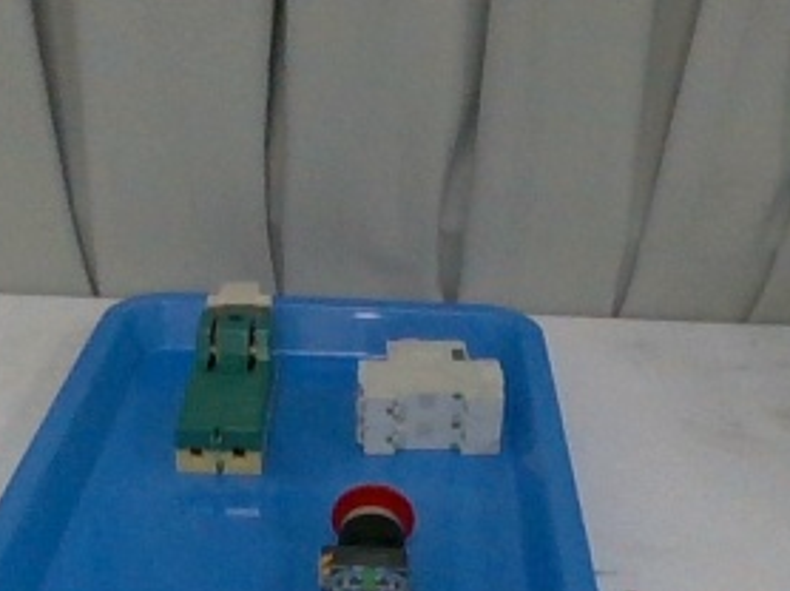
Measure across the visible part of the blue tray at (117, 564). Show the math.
Physical span ≈ 26.1 cm
Opposite edges: (9, 484), (577, 507)
Span in pixels = sqrt((577 - 9)^2 + (507 - 484)^2) = 568 px
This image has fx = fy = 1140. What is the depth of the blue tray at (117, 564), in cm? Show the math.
Depth = focal length * physical span / span in pixels = 1140 * 26.1 / 568 = 52.4 cm
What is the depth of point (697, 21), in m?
0.625
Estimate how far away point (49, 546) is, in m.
0.519
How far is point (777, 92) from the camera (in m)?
0.650
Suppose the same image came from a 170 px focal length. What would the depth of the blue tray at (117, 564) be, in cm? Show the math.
Depth = focal length * physical span / span in pixels = 170 * 26.1 / 568 = 7.8 cm
